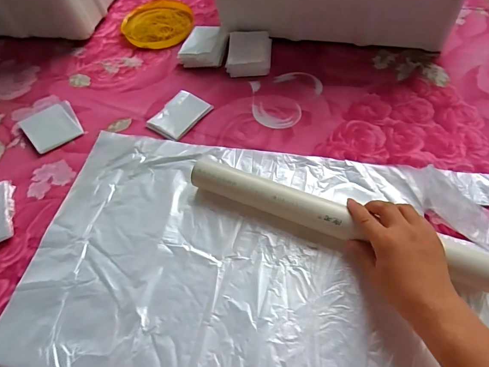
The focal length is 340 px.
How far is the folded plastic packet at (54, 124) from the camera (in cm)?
52.5
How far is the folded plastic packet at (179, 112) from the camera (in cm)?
52.3
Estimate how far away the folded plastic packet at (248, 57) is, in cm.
58.1
